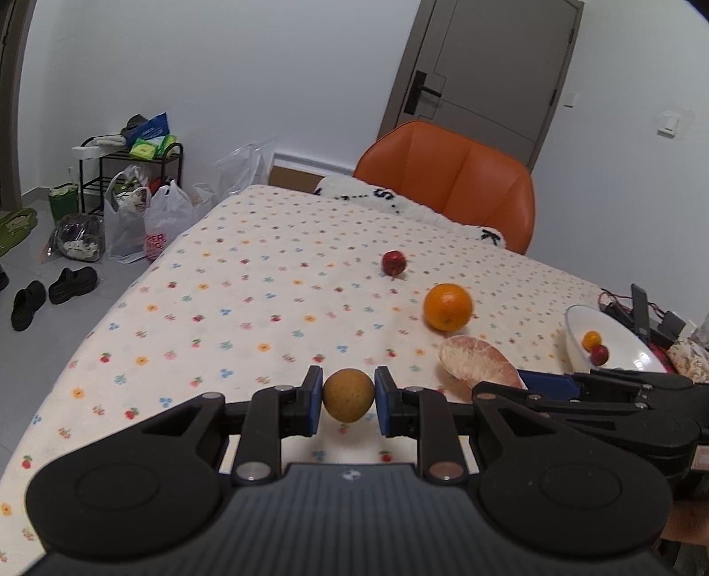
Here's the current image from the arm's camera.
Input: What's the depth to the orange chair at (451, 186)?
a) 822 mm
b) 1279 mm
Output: a
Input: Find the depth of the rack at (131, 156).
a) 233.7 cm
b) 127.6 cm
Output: b
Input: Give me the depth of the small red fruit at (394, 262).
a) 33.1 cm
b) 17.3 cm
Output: a
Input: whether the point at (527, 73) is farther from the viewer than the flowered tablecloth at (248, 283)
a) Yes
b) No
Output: a
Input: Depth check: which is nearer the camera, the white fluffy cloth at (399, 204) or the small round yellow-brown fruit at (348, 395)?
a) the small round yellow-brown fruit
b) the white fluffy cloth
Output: a
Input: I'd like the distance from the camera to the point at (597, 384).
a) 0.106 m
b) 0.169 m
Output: b
